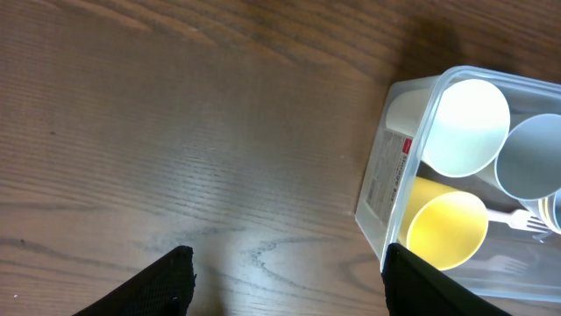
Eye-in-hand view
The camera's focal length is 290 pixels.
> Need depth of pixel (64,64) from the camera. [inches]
Looks like 10.0 inches.
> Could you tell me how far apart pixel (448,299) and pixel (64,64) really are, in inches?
Roughly 12.8 inches in a straight line.
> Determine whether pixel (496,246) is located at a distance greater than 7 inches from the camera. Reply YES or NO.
YES
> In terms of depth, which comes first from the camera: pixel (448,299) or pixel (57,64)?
Should be pixel (448,299).
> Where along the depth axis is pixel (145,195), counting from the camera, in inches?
Estimated at 11.6 inches.
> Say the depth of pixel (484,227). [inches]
About 9.8 inches.
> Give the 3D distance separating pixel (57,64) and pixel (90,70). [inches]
Best guess: 1.1 inches.
